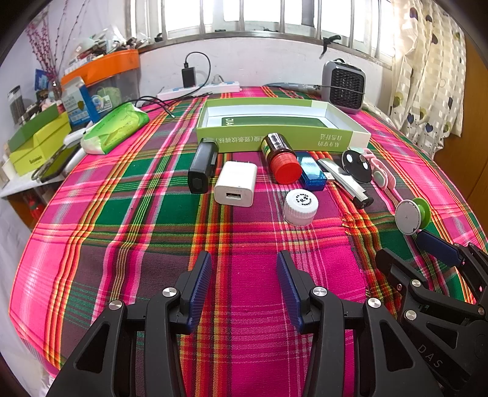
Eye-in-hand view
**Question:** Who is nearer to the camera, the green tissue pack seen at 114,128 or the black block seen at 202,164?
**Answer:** the black block

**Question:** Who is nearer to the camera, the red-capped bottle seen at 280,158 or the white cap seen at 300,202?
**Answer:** the white cap

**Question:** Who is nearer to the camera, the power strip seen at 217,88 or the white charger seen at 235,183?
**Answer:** the white charger

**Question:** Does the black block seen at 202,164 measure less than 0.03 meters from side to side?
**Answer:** yes

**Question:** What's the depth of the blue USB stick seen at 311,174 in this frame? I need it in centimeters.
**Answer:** approx. 17.1 centimeters

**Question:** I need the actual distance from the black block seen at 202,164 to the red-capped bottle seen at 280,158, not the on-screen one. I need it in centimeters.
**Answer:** approx. 7.2 centimeters

